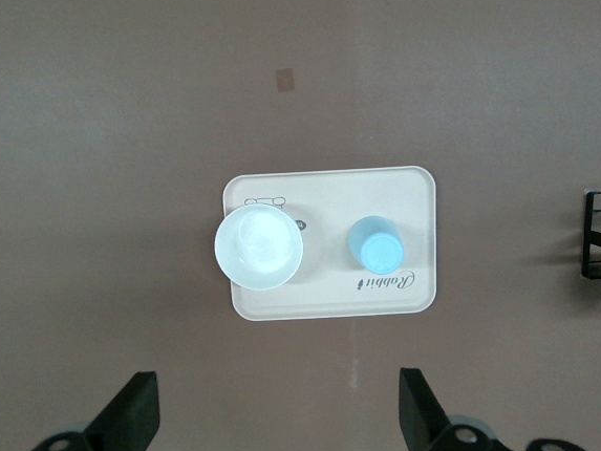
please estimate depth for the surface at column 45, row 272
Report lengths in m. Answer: Roughly 0.623 metres
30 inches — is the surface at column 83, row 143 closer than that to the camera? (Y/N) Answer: Y
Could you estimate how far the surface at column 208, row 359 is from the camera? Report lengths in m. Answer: Roughly 0.641 metres
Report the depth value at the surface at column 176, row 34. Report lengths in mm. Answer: Roughly 560 millimetres
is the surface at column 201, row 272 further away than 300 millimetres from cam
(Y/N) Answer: Y
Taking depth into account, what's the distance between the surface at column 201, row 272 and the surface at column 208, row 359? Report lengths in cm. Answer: Roughly 14.2 centimetres
